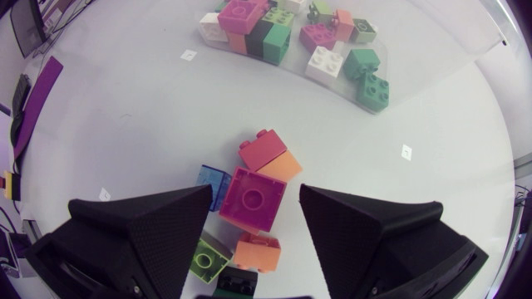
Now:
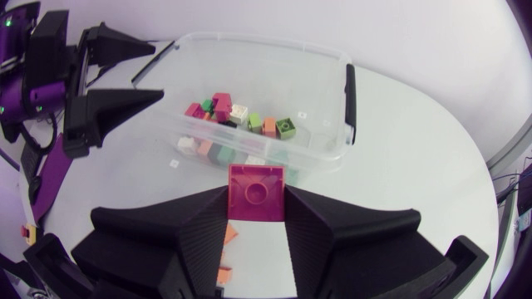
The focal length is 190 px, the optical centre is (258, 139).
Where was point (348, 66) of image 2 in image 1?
out of view
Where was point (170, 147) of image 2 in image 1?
[188, 34]
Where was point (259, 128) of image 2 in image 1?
[329, 18]
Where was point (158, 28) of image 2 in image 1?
out of view
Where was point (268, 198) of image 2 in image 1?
moved
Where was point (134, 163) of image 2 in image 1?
[127, 61]
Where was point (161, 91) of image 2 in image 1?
out of view
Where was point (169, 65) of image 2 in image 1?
out of view
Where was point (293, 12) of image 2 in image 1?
out of view
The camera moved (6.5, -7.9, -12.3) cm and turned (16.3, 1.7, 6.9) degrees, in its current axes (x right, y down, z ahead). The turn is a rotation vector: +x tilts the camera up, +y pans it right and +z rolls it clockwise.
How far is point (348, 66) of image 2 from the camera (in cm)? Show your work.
Match in image 1: out of view, so can't triangulate
Depth by eye ≈ 20.5 cm
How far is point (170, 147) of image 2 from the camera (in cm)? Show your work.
Match in image 1: (188, 34)
Lens distortion: too large to triangulate
Depth by eye ≈ 36.5 cm
